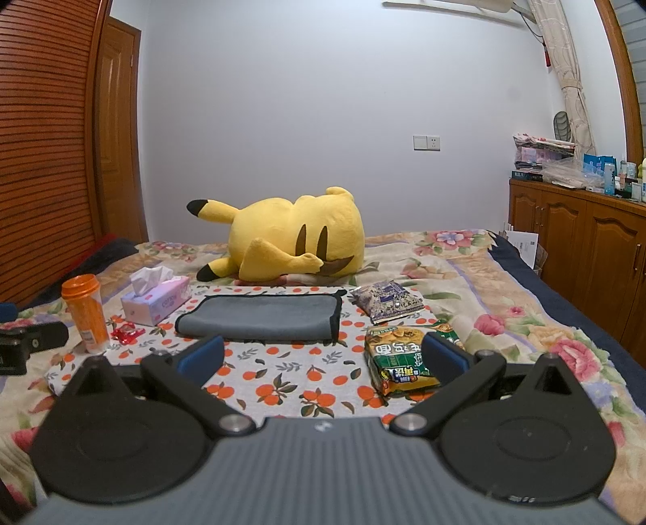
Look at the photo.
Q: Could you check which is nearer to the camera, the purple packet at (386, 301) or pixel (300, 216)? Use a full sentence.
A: Of the purple packet at (386, 301) and pixel (300, 216), nearest the camera position is the purple packet at (386, 301).
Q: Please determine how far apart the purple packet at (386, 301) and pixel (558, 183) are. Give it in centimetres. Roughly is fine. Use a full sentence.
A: Measured in 3D, the distance from the purple packet at (386, 301) to pixel (558, 183) is 131 centimetres.
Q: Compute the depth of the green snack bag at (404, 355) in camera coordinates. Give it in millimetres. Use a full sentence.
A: The estimated depth of the green snack bag at (404, 355) from the camera is 370 millimetres.
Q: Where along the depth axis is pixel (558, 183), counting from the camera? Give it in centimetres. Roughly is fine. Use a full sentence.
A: The z-distance from the camera to pixel (558, 183) is 113 centimetres.
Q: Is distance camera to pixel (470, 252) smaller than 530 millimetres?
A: No
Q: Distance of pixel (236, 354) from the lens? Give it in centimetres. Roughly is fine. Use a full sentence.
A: The range from the camera to pixel (236, 354) is 45 centimetres.
